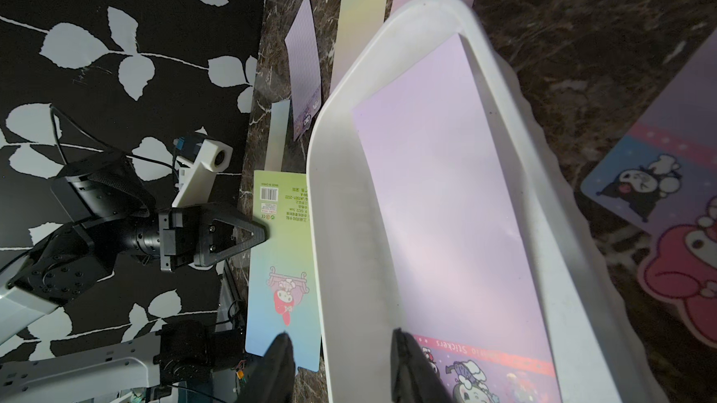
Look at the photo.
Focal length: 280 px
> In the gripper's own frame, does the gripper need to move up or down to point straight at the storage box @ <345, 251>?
Down
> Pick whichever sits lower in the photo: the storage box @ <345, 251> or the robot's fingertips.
The robot's fingertips
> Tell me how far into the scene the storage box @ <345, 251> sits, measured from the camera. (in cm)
Approximately 21.5 centimetres
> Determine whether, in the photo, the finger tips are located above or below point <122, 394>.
Above
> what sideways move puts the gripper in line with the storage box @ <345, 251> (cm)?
Right by 0.4 centimetres
